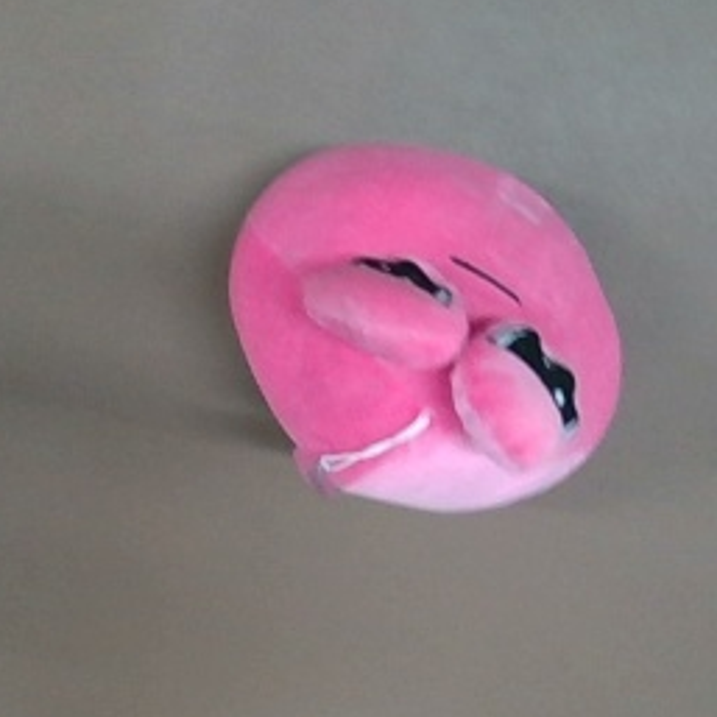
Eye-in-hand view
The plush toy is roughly 155 millimetres across.
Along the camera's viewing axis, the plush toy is 379 millimetres out.
